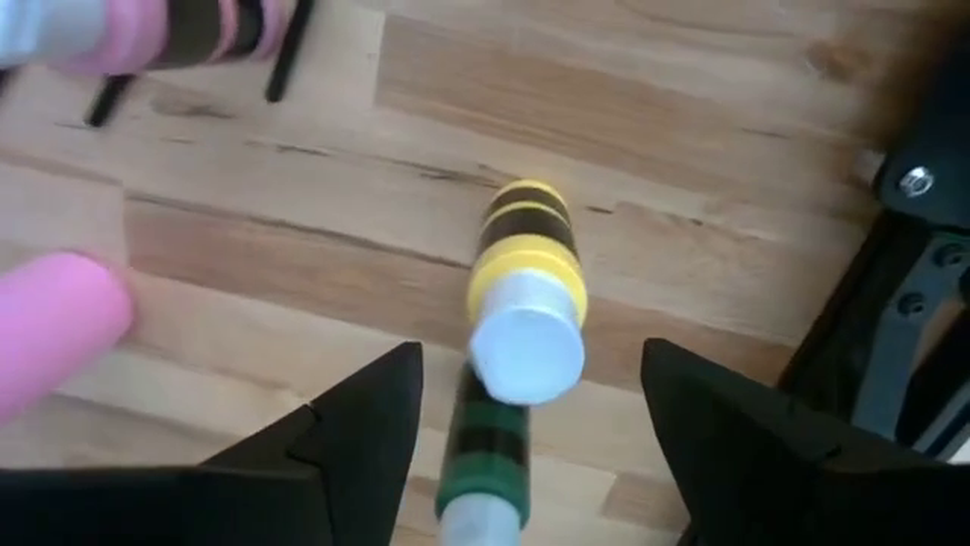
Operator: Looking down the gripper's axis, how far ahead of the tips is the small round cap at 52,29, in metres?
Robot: 0.01 metres.
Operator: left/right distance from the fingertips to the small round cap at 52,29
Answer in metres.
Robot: Left 0.10 metres.
